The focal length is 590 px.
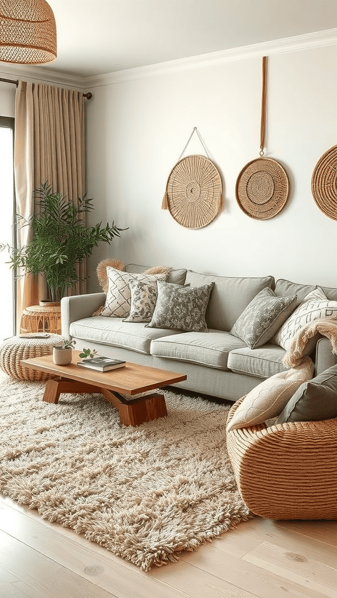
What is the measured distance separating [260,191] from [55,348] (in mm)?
2167

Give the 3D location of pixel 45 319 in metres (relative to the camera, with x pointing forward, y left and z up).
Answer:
(5.67, 1.18, -0.19)

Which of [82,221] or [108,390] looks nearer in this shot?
[108,390]

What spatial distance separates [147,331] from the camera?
4566 millimetres

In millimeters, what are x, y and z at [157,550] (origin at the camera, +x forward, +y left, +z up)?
(2264, 41, -963)

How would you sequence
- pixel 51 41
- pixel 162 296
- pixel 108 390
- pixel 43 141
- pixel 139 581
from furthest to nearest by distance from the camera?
pixel 43 141
pixel 162 296
pixel 108 390
pixel 51 41
pixel 139 581

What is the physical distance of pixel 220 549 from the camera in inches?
91.9

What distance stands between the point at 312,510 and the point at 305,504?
5cm

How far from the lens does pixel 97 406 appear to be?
406 centimetres

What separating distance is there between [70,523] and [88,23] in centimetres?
351

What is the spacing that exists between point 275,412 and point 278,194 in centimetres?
253

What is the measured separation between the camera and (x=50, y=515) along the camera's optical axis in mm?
2561

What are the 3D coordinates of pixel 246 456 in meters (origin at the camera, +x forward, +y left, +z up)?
(2.47, -0.32, -0.66)

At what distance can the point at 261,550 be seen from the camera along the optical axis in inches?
91.9

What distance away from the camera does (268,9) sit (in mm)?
3941

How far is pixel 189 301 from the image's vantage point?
4660mm

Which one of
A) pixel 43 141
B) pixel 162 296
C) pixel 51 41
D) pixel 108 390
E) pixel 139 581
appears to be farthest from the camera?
pixel 43 141

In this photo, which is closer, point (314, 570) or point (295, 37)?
point (314, 570)

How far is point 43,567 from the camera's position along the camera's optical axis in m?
2.20

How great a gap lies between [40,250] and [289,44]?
2.79m

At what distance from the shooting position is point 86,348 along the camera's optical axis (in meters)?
4.95

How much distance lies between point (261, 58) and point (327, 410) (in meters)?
3.33

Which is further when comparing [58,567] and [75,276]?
[75,276]
